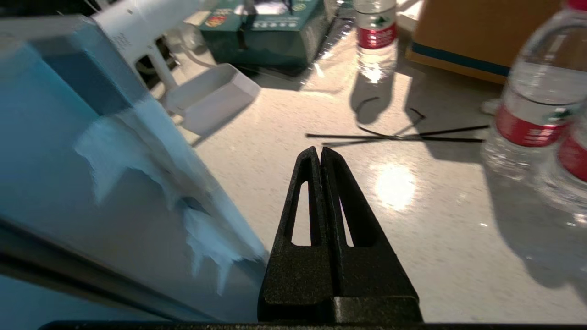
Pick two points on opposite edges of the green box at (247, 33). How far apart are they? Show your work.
Real size ≈ 25.1 cm
Edges: (202, 33), (325, 33)
Apparent size = 325 − 202 = 123 px
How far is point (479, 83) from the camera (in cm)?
45.3
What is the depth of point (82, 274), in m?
0.105
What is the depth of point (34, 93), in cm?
8.3
